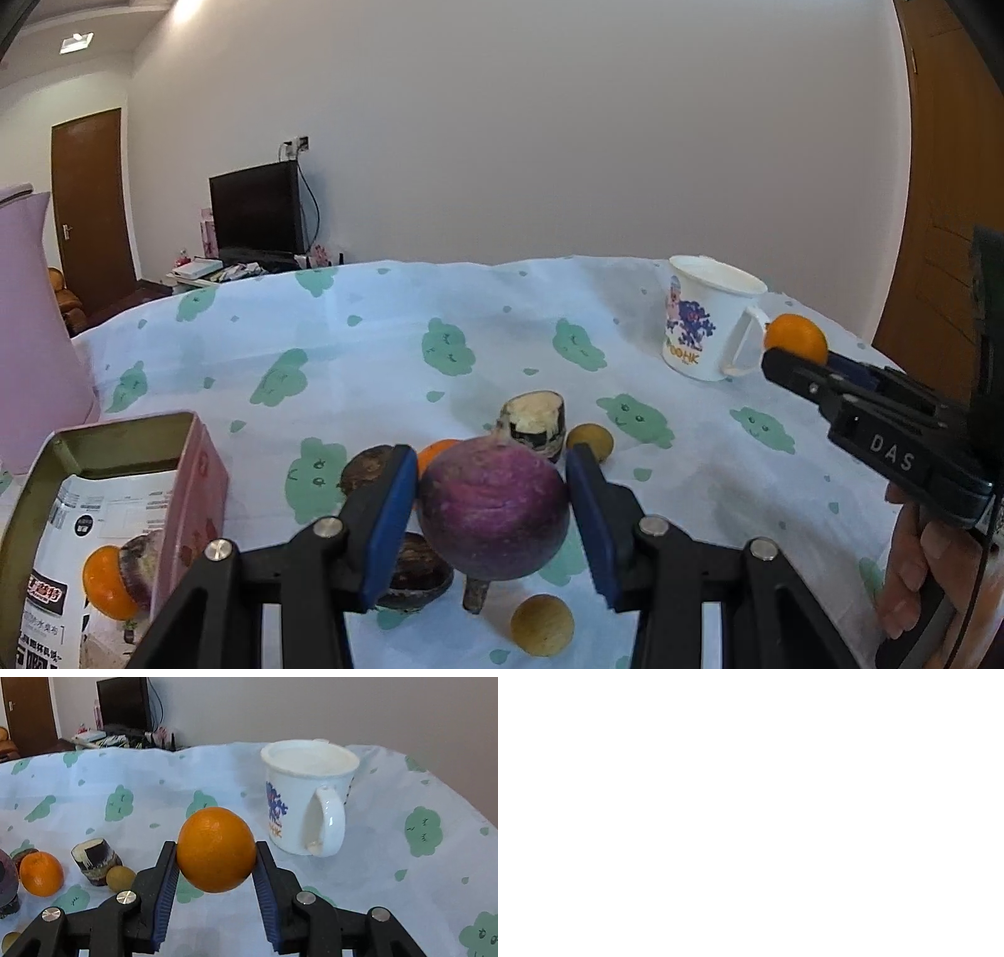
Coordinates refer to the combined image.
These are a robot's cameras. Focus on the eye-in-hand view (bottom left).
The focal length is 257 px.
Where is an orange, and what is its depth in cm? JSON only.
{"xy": [215, 849], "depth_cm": 9.9}
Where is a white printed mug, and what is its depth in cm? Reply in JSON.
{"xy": [305, 800], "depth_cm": 21.1}
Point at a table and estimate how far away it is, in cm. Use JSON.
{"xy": [418, 892], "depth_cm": 15.7}
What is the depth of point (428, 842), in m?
0.182
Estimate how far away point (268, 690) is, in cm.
121.0
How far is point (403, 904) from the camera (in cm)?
15.5
